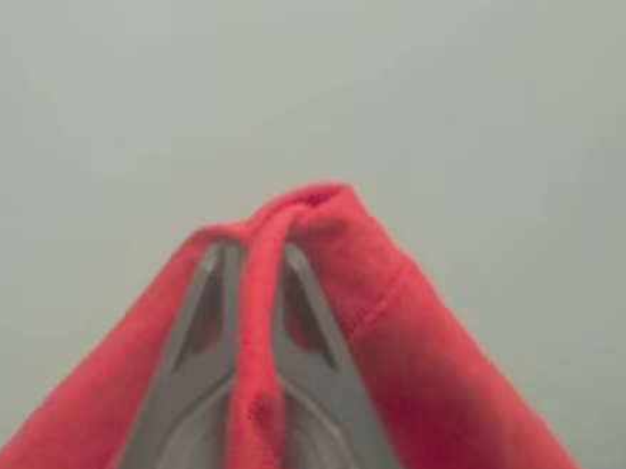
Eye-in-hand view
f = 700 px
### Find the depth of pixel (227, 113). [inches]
around 25.7 inches

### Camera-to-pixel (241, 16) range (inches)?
around 25.1 inches

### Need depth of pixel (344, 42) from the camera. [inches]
around 25.6 inches

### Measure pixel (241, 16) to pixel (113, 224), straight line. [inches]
around 9.1 inches

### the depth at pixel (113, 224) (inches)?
around 25.9 inches

